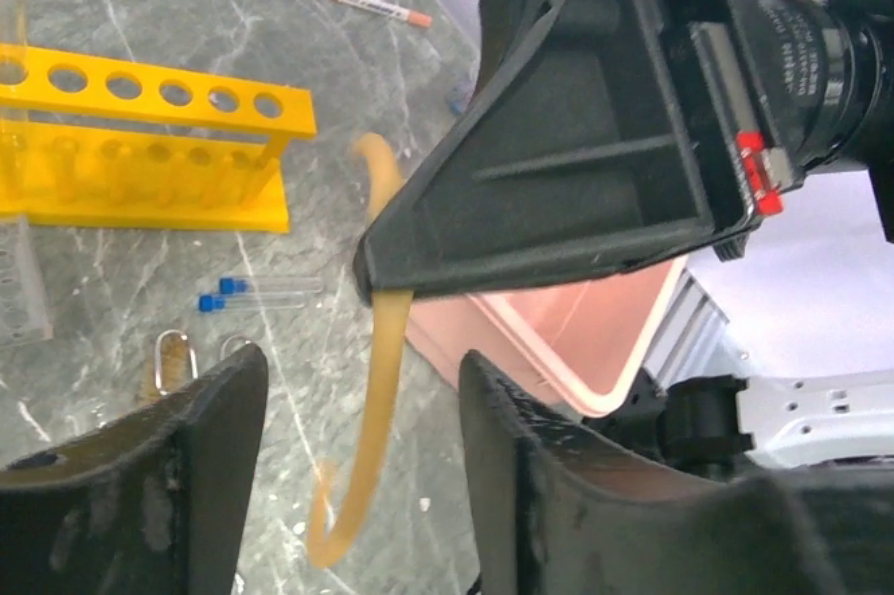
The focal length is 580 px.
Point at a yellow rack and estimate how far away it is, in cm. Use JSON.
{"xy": [79, 176], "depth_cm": 41.1}
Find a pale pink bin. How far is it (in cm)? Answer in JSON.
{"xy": [563, 335], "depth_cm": 53.2}
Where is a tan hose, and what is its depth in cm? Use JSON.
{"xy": [385, 308], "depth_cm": 12.4}
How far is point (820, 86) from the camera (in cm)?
15.6
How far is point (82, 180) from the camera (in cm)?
41.2
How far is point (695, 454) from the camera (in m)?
0.47
